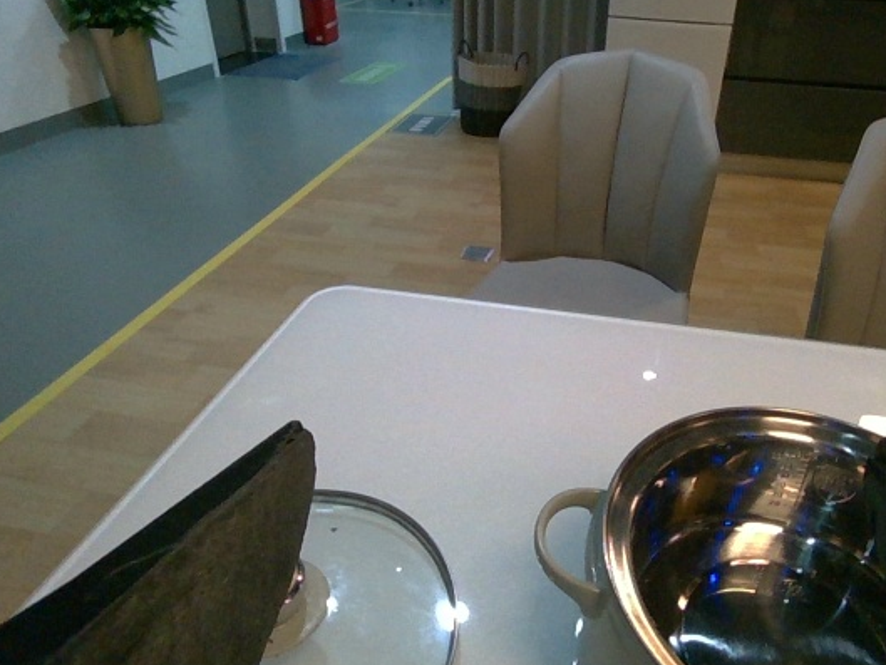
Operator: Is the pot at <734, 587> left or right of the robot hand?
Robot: right
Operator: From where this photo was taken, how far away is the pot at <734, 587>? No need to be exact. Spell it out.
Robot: forty-four centimetres
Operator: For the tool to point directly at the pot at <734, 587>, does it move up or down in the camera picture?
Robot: down
